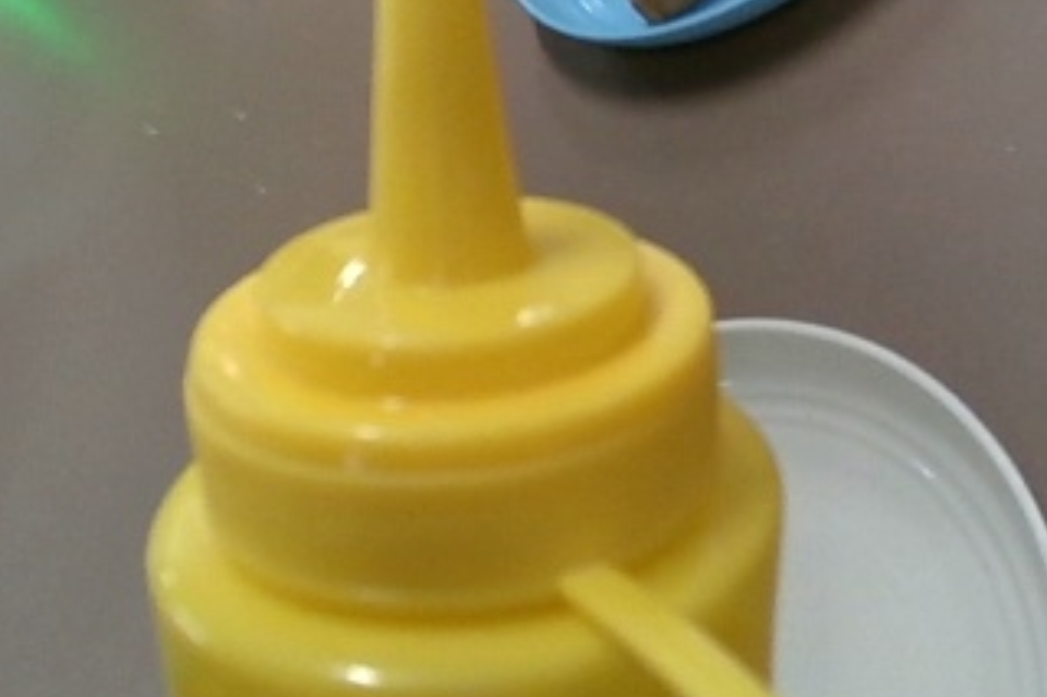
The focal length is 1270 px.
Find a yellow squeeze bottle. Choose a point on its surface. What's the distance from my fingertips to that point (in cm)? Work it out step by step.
Where the fingertips would meet: at (556, 689), depth ~ 16.4 cm
Yellow squeeze bottle: at (453, 679), depth ~ 8.2 cm
Ahead = object depth - fingertip depth = 8.2 - 16.4 = -8.2 cm
Right of the fingertips ~ -0.1 cm
Down from the fingertips ~ -3.0 cm
Total distance = sqrt(ahead**2 + right**2 + down**2) = sqrt((-8.2)**2 + (-0.1)**2 + (-3.0)**2) = 8.7 cm
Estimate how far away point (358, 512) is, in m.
0.08
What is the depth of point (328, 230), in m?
0.10
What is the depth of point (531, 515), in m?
0.08
